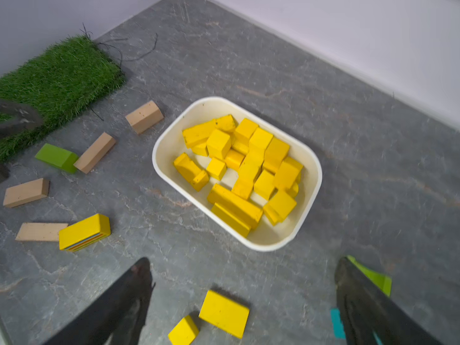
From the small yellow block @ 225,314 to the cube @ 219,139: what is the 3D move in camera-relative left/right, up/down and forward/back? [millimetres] Left 14 millimetres; up 215 millimetres; forward 66 millimetres.
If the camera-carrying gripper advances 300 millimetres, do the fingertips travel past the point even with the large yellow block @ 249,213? Yes.
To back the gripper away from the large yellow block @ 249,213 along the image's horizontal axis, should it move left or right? Left.
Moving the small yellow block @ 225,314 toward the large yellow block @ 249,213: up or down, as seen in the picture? Up.
